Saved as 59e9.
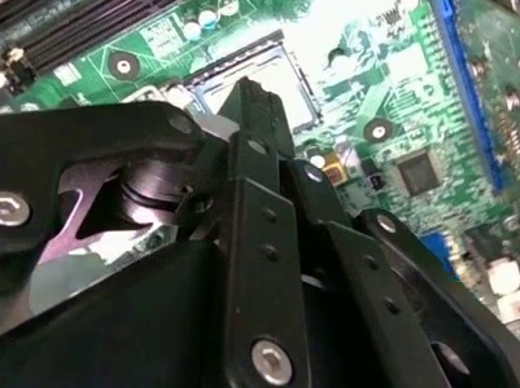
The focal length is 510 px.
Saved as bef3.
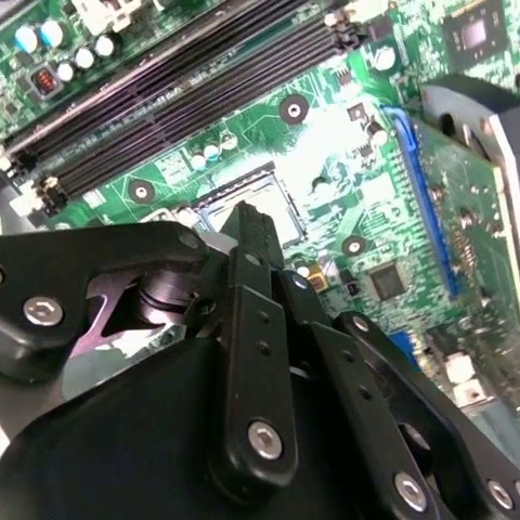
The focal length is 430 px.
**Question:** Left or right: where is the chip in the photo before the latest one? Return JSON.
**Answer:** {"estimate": "right"}

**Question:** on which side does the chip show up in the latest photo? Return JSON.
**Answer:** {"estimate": "right"}

